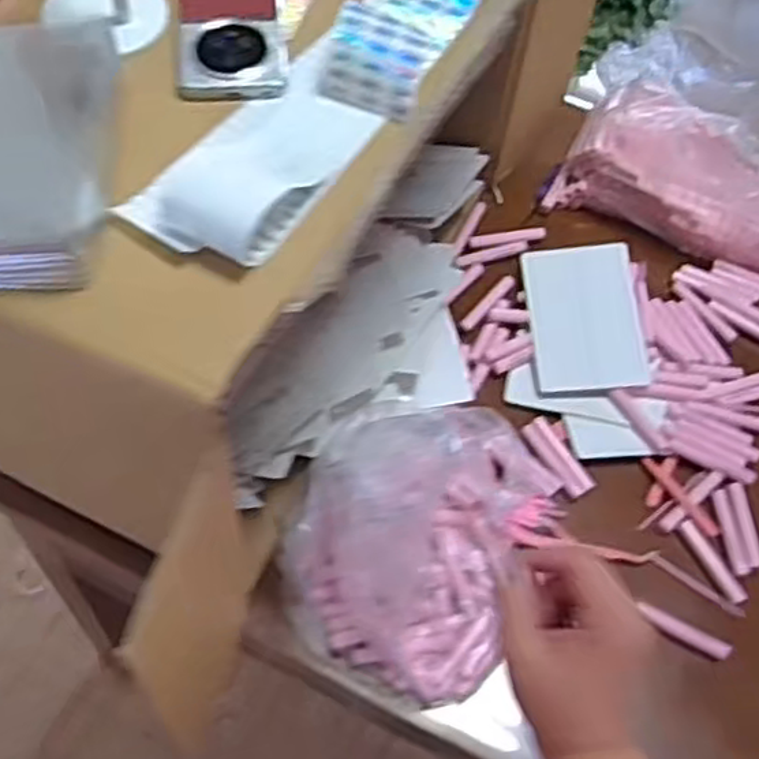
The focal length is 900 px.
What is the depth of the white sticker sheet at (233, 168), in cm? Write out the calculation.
Endpoints: (114, 216), (327, 39)
Real size ≈ 18.7 cm
Size in the image = √((327 − 114)² + (216 − 39)²) = 277 px
Depth = focal length × real size / size in the image = 900 × 18.7 / 277 = 60.8 cm
